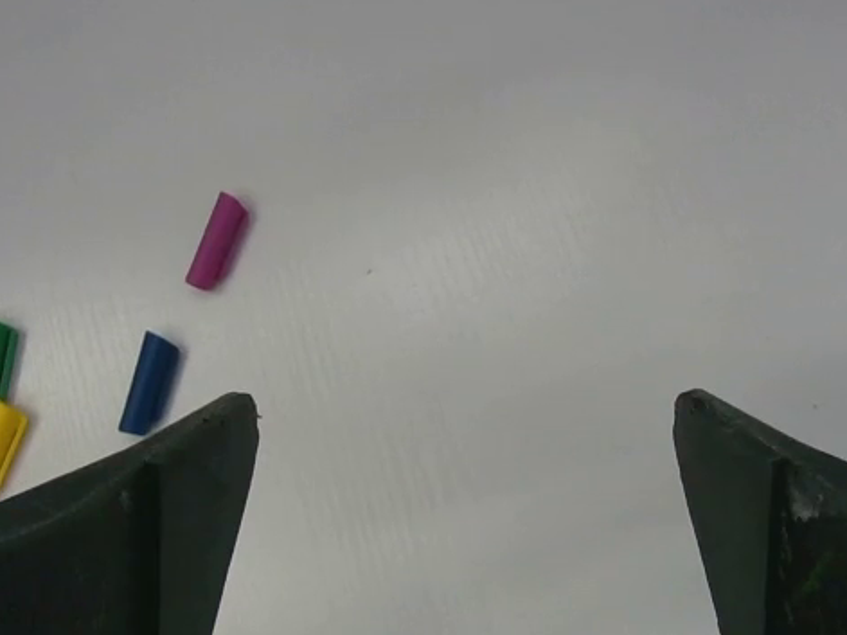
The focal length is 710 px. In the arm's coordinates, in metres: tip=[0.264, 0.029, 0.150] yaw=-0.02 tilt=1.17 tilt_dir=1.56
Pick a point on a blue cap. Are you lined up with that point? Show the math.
Blue cap: pixel (159, 358)
Going straight down, the gripper lands at: (479, 464)
Error right in the image ≈ -0.129 m
Error up in the image ≈ 0.042 m
Image right, in the arm's axes = (cos(yaw), sin(yaw)) = (cos(-0.02), sin(-0.02)) = (1.000, -0.020)
Image up, in the arm's axes = (-sin(yaw), cos(yaw)) = (0.020, 1.000)
Move = error right · image right + error up · image up = -0.129 · (1.000, -0.020) + 0.042 · (0.020, 1.000) = (-0.128, 0.045) m
Goal = tip + move = (0.264, 0.029) + (-0.128, 0.045) = (0.136, 0.074) m
Distance to move = √((-0.128)² + 0.045²) = 0.136 m
Lined up (within 0.02 m)? 0.136 ≥ 0.02, so no
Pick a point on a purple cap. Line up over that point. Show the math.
Purple cap: pixel (231, 214)
Going straight down, the gripper lands at: (479, 464)
Error right in the image ≈ -0.104 m
Error up in the image ≈ 0.104 m
Image right, in the arm's axes = (cos(yaw), sin(yaw)) = (cos(-0.02), sin(-0.02)) = (1.000, -0.020)
Image up, in the arm's axes = (-sin(yaw), cos(yaw)) = (0.020, 1.000)
Move = error right · image right + error up · image up = -0.104 · (1.000, -0.020) + 0.104 · (0.020, 1.000) = (-0.102, 0.106) m
Goal = tip + move = (0.264, 0.029) + (-0.102, 0.106) = (0.162, 0.135) m
Distance to move = √((-0.102)² + 0.106²) = 0.147 m
Lined up before moving (within 0.02 m)? 0.147 ≥ 0.02, so no
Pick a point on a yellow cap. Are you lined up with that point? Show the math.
Yellow cap: pixel (2, 429)
Going straight down, the gripper lands at: (479, 464)
Error right in the image ≈ -0.191 m
Error up in the image ≈ 0.014 m
Image right, in the arm's axes = (cos(yaw), sin(yaw)) = (cos(-0.02), sin(-0.02)) = (1.000, -0.020)
Image up, in the arm's axes = (-sin(yaw), cos(yaw)) = (0.020, 1.000)
Move = error right · image right + error up · image up = -0.191 · (1.000, -0.020) + 0.014 · (0.020, 1.000) = (-0.191, 0.018) m
Goal = tip + move = (0.264, 0.029) + (-0.191, 0.018) = (0.073, 0.047) m
Distance to move = √((-0.191)² + 0.018²) = 0.192 m
Lined up (within 0.02 m)? 0.192 ≥ 0.02, so no
